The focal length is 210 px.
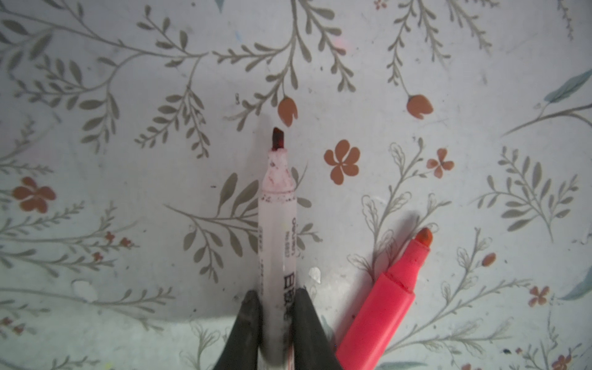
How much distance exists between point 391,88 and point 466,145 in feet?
0.142

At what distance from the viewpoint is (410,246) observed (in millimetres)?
93

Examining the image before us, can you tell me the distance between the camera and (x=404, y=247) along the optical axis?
99 millimetres

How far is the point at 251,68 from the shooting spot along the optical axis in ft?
0.268

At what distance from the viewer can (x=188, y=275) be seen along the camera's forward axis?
3.69 inches

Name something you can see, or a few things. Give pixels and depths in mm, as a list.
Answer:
- uncapped pink plastic marker [384, 304]: 92 mm

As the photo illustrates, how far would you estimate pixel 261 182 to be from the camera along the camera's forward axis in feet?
0.293

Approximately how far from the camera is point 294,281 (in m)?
0.084

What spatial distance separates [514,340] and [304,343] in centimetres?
13.6

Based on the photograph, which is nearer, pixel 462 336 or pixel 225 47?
pixel 225 47

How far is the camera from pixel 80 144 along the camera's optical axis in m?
0.082

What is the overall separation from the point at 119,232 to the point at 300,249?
0.079 meters

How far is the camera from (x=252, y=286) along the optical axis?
0.317 feet

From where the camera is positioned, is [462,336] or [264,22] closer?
[264,22]

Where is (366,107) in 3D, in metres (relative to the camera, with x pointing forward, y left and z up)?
(0.087, -0.037, 0.030)

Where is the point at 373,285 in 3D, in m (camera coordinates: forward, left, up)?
(0.101, -0.046, -0.047)

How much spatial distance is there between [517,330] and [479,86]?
0.402 feet
